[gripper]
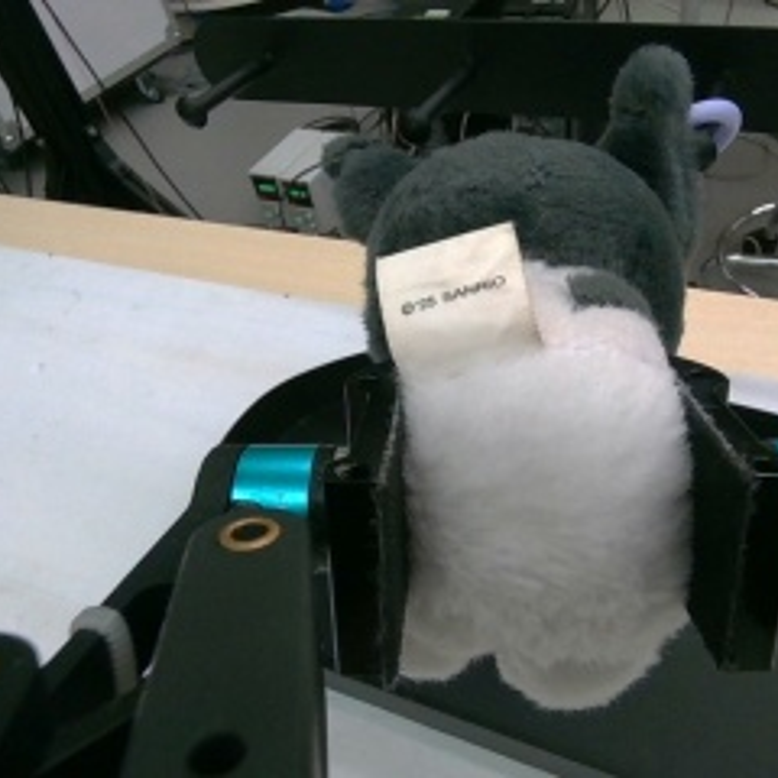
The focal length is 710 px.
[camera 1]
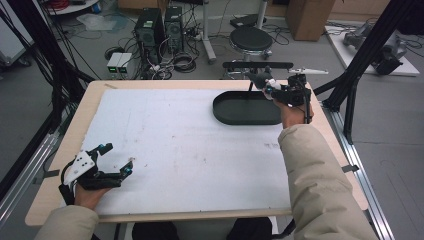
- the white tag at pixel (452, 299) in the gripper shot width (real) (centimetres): 2
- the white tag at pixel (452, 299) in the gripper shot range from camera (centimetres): 9
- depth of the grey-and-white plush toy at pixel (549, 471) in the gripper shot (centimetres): 9
